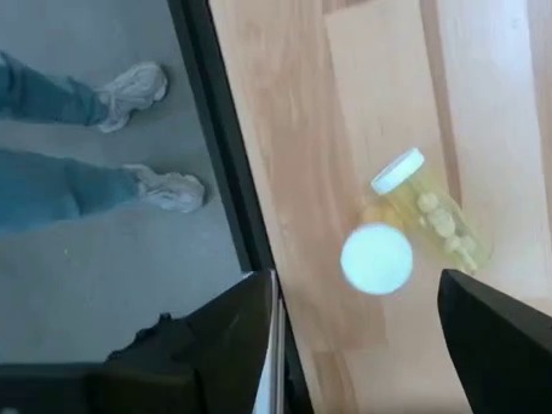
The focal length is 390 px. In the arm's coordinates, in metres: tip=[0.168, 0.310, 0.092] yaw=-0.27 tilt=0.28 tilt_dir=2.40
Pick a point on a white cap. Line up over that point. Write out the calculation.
White cap: at (377, 256)
Spot straight below the gripper: (373, 248)
Error right in the image ≈ 0.002 m
Error up in the image ≈ -0.003 m
Image right, in the arm's axes = (cos(yaw), sin(yaw)) = (cos(-0.27), sin(-0.27)) = (0.964, -0.267)
Image up, in the arm's axes = (-sin(yaw), cos(yaw)) = (0.267, 0.964)
Move = error right · image right + error up · image up = 0.002 · (0.964, -0.267) + (-0.003) · (0.267, 0.964) = (0.001, -0.003) m
Target = tip + move = (0.168, 0.310) + (0.001, -0.003) = (0.169, 0.307) m
Distance to move = √(0.001² + (-0.003)²) = 0.003 m
Lined up already (within 0.02 m)? 0.003 < 0.02, so yes
